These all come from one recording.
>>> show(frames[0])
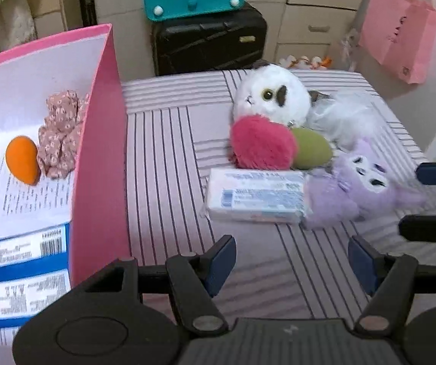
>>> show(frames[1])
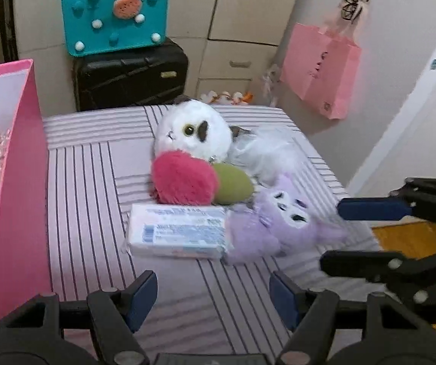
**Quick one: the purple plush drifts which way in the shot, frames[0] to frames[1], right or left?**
left

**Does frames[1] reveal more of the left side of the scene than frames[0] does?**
no

